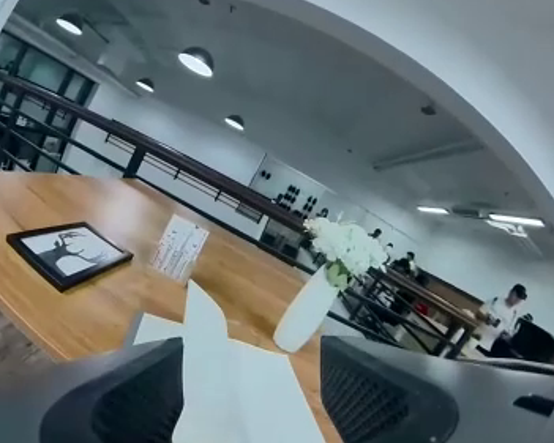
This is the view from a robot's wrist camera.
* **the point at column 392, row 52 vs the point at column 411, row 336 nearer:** the point at column 392, row 52
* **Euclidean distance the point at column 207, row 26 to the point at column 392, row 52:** 11.6 ft
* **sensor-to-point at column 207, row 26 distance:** 10.7 ft
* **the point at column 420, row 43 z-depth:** 3.9 ft
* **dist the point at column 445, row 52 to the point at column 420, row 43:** 0.6 ft
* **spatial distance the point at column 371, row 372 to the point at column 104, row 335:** 1.1 ft
